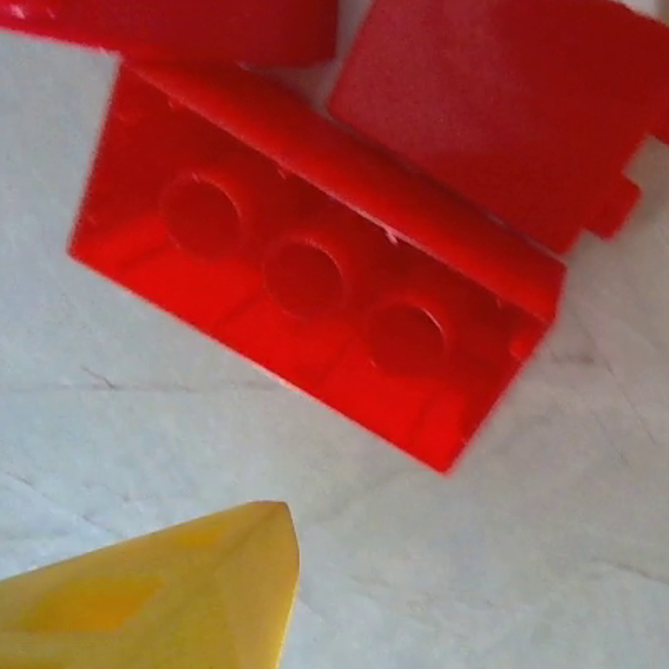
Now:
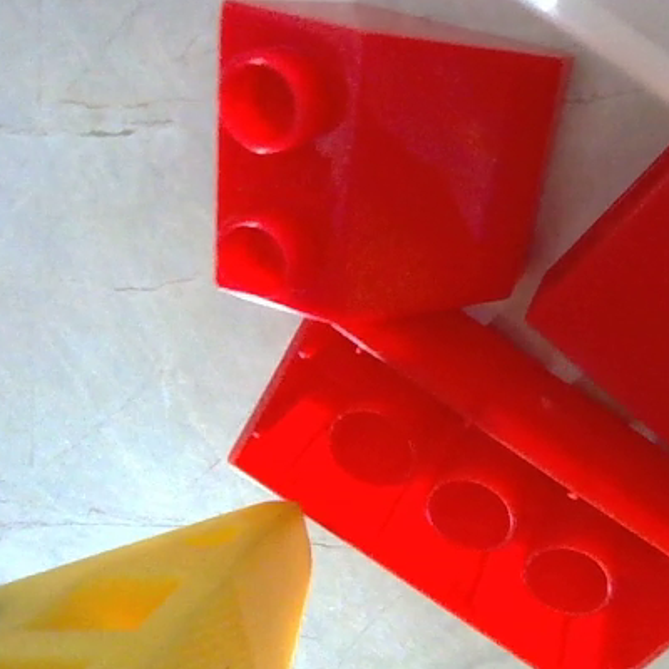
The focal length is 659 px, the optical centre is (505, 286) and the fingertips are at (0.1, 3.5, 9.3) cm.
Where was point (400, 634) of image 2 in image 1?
[305, 454]
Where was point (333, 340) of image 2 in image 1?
[149, 99]
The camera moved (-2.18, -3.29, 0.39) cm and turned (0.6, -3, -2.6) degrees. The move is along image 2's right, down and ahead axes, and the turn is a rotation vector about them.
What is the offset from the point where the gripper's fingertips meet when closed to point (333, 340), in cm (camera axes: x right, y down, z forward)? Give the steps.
Match in image 1: (149, 99)
Lens distortion: small
Without the rotation = (149, 99) rotated by (-0.6, 3, 2.6) degrees = (202, 96)
Disparity in y = 96 - 340 = -244 px
Pixels from centre = 96 - 286 = -190 px
Depth = (focal length · move down - pixels from centre · move ahead) / disparity = (659 · (-3.29) - (-190) · 0.39) / (-244) = (-2168.11 - (-74.1)) / (-244) = -2094.01 / (-244) = 8.6 cm
Right of the camera = (x - centre x) · depth / focal length = (333 - 505) · 8.6 / 659 = -2.2 cm
Down from the camera = (y - centre y) · depth / focal length = (340 - 286) · 8.6 / 659 = 0.7 cm
From the fingertips = (right, down, depth) - fingertips = (-2.2, 0.7, 8.6) - (0.1, 3.5, 9.3) = (-2.3, -2.8, -0.7) cm
Between the fingers? no
